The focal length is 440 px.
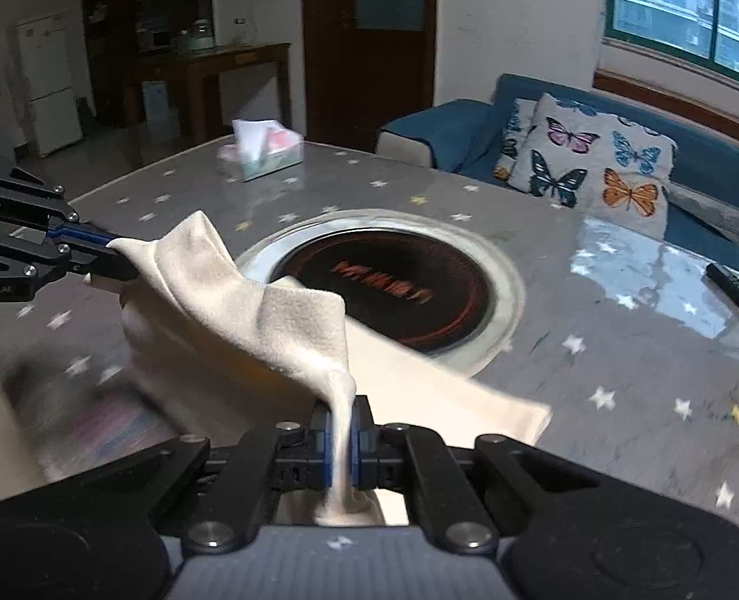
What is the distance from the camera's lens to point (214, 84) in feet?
9.347

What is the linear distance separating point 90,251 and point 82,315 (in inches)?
9.99

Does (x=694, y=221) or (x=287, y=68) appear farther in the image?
(x=287, y=68)

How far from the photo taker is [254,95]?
2.771 meters

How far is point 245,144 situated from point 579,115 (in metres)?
1.411

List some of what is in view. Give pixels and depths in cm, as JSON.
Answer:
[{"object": "cream cloth", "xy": [245, 305], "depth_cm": 17.0}, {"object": "round black cooktop", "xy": [387, 299], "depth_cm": 45.8}, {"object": "tissue box", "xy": [260, 148], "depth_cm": 69.4}, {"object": "table", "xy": [605, 317], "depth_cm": 43.3}]

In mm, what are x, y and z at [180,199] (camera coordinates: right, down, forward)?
(-305, -164, 653)

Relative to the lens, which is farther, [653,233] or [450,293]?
[653,233]

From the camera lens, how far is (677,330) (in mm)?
416

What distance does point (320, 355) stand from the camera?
5.75 inches

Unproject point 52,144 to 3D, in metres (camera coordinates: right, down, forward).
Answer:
(-3.140, -1.576, 3.344)

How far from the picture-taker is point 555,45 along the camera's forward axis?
1705mm

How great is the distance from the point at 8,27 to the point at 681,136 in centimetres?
521.0

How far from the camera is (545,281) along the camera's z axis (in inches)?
19.06

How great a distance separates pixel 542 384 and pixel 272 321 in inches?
11.08

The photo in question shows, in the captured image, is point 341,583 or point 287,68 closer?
point 341,583

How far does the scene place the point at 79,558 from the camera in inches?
1.65

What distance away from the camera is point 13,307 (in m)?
0.418
